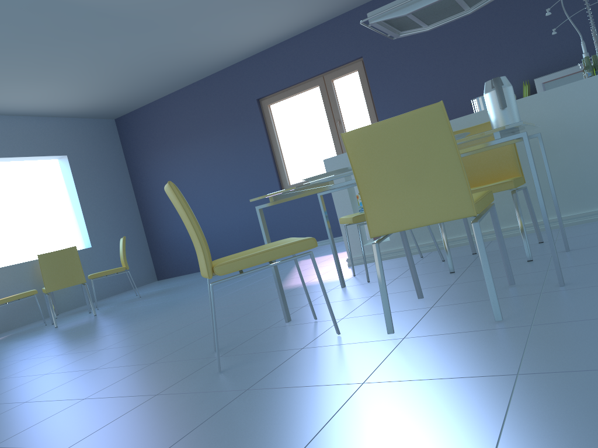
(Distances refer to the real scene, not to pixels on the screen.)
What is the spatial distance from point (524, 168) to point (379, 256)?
1779mm

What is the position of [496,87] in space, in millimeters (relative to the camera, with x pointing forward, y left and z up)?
(2105, -801, 554)

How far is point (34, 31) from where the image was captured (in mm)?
4339

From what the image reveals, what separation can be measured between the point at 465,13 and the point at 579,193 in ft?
5.11

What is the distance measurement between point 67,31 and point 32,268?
2.99 metres

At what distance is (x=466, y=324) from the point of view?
1.65m

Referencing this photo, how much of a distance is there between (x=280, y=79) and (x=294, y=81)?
200mm

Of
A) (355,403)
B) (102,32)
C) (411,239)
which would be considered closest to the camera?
(355,403)

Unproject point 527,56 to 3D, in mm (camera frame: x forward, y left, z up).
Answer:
(4973, -2195, 1606)

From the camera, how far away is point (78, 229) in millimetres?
7001

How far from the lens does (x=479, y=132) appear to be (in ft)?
9.16

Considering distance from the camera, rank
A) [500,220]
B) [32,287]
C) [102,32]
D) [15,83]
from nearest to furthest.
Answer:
1. [500,220]
2. [102,32]
3. [15,83]
4. [32,287]

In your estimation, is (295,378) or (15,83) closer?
(295,378)

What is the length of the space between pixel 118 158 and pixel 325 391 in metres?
6.96

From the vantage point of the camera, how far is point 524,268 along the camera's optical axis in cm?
224

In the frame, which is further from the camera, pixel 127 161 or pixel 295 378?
pixel 127 161

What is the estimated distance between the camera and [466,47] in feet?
17.1

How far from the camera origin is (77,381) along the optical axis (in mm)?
2295

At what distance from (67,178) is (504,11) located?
18.5 ft

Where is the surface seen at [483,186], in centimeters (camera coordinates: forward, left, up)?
(241, -86, 17)

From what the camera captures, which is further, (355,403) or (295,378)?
(295,378)

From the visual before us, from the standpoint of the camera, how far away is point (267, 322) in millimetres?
2495

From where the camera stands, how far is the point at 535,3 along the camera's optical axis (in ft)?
16.0
